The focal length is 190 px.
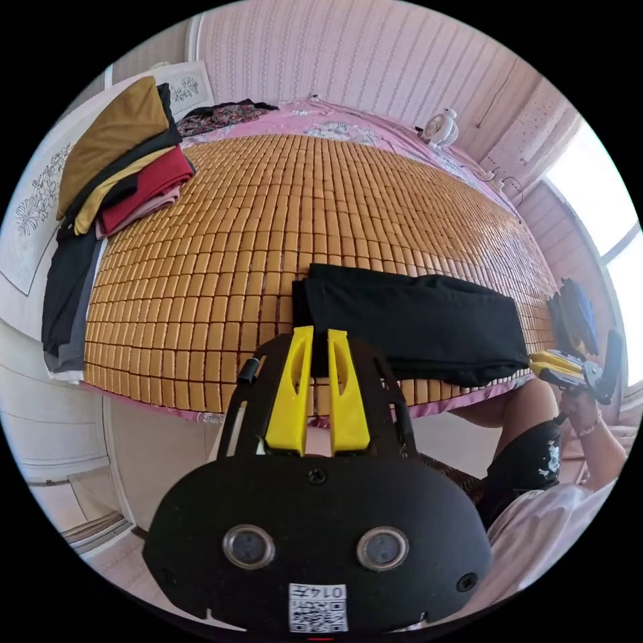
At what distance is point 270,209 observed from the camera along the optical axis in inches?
15.11

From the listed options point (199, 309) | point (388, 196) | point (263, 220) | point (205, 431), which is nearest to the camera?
point (199, 309)

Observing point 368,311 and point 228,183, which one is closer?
point 368,311

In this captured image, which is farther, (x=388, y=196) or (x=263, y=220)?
(x=388, y=196)

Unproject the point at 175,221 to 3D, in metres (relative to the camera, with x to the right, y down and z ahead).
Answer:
(-0.379, -0.271, 0.344)

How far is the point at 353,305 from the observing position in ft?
1.05

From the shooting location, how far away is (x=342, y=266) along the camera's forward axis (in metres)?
0.35

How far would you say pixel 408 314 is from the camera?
1.100ft

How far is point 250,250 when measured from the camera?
34.1 centimetres

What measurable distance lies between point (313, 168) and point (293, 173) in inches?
3.12

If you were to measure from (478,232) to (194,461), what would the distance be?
5.468ft

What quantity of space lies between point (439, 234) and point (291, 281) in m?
0.47

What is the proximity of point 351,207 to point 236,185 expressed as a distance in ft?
1.07

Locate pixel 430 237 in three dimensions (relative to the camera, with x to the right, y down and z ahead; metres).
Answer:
(0.307, -0.259, 0.454)

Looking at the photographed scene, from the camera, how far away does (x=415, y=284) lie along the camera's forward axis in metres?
0.36

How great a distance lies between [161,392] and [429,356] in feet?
1.60

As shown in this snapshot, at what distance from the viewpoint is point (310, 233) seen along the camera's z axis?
376 mm

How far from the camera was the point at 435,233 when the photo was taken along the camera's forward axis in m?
0.47

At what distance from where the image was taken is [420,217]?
479 mm

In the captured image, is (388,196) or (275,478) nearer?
(275,478)

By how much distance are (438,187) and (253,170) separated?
73.8 cm

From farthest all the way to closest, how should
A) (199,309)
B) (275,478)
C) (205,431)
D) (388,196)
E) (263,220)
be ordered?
(205,431) → (388,196) → (263,220) → (199,309) → (275,478)

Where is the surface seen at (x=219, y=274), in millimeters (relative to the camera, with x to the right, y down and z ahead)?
(-198, -100, 317)
